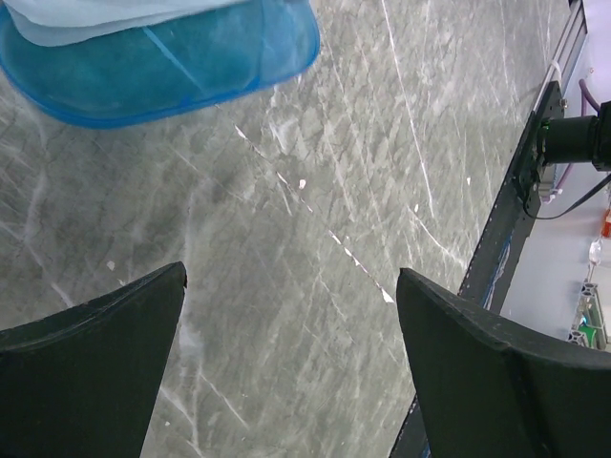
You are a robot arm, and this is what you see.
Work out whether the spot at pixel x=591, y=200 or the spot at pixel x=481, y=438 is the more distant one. the spot at pixel x=591, y=200
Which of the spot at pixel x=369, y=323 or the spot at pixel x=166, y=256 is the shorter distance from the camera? the spot at pixel x=166, y=256
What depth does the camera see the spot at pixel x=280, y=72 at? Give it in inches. 9.2 inches
